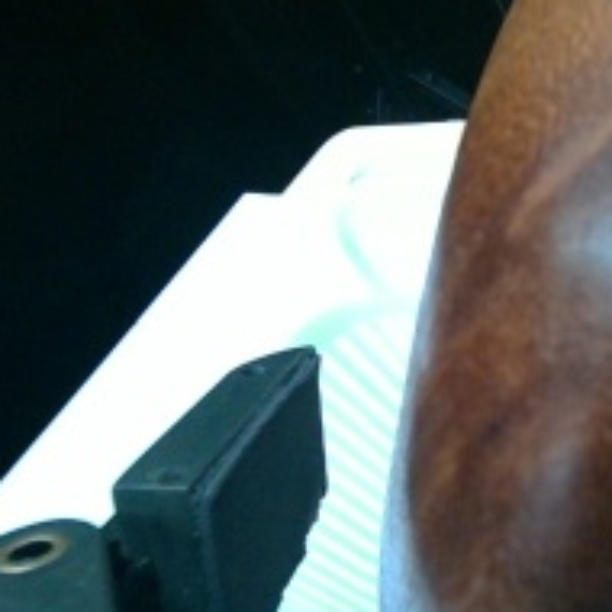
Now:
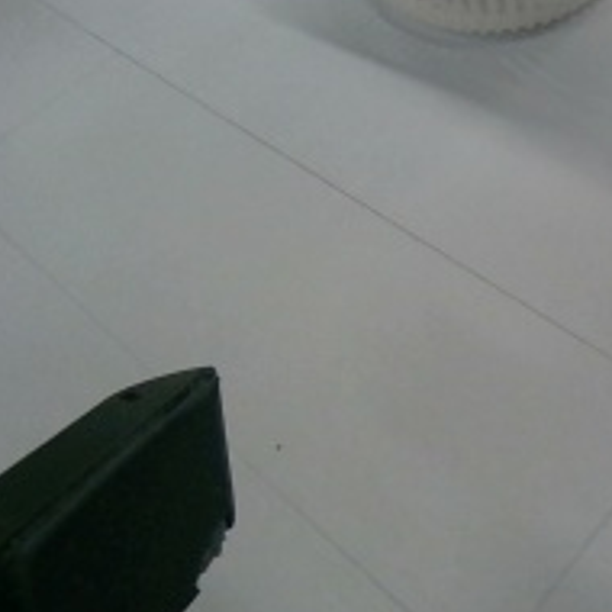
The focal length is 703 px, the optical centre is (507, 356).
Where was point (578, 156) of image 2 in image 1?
out of view
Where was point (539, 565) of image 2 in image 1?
out of view
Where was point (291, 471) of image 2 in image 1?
out of view
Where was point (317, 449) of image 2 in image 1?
out of view
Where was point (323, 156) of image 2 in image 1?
out of view
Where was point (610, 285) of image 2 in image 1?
out of view
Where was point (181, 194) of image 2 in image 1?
out of view
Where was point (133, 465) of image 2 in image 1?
on the gripper
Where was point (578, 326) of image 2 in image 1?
out of view
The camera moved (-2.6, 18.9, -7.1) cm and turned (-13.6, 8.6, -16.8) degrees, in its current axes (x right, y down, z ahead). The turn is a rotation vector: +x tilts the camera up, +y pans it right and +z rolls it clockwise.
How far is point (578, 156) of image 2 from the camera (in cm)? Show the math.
Match in image 1: out of view, so can't triangulate
Estimated depth ≈ 25.3 cm
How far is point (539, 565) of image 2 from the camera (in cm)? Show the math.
Match in image 1: out of view, so can't triangulate
Estimated depth ≈ 18.5 cm
